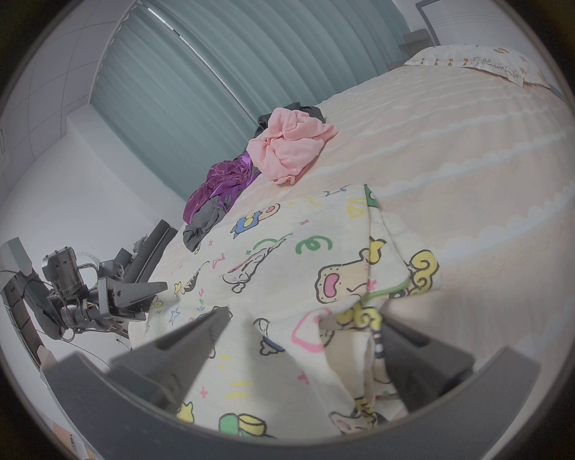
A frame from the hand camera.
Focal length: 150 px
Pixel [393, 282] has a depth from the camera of 2.7 in.
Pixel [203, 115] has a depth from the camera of 47.4 in.
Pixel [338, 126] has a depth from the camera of 12.7 in.
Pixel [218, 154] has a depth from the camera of 59.9 in.
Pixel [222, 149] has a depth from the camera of 58.2 in.
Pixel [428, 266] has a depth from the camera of 2.5 in.
